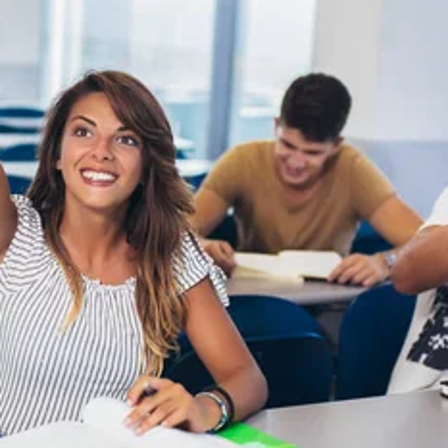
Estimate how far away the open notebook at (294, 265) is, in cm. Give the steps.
Opposite edges: (235, 263), (340, 263)
Actual span ≈ 30.0 cm
Apparent span = 340 - 235 = 105 px
Focal length ≈ 1080 px
Depth = focal length * actual span / apparent span = 1080 * 30.0 / 105 = 308.6 cm
